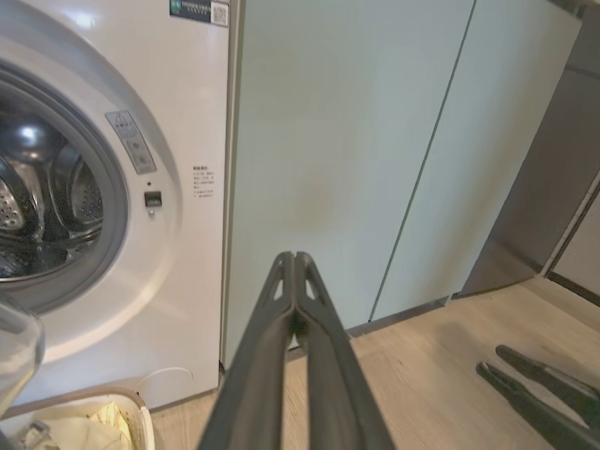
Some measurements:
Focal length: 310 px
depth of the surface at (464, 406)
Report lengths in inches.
Somewhere near 30.3 inches.
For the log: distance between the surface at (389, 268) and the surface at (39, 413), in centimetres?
The distance is about 73.4 centimetres.
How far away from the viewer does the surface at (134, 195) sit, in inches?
I'd say 15.8 inches.
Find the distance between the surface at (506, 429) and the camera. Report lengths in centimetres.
73.0 centimetres, roughly.
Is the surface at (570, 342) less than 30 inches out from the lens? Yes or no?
No
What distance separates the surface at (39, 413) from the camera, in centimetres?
About 46.2 centimetres.
